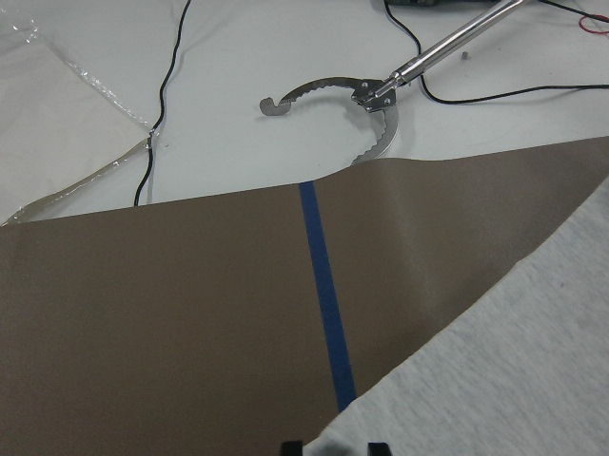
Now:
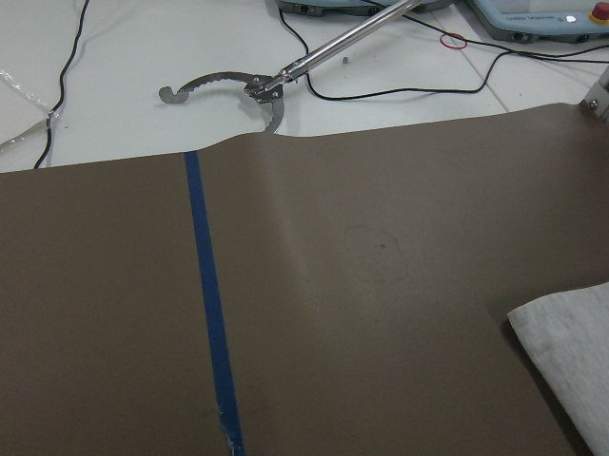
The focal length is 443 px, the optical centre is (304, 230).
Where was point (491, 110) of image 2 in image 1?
out of view
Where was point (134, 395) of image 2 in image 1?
out of view
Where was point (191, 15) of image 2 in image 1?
[290, 16]
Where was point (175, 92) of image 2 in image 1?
[277, 103]
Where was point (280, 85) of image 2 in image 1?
[392, 89]
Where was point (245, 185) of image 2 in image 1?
[374, 225]
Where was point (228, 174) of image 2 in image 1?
[352, 210]
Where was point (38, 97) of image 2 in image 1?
[139, 115]
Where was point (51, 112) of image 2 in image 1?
[152, 130]
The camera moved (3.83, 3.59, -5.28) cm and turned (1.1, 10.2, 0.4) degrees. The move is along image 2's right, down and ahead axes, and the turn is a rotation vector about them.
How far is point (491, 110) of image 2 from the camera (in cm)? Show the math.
Same point in image 1: out of view, so can't triangulate
Depth ≈ 58.1 cm
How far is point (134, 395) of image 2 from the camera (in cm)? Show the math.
Same point in image 1: out of view, so can't triangulate
Depth ≈ 24.1 cm
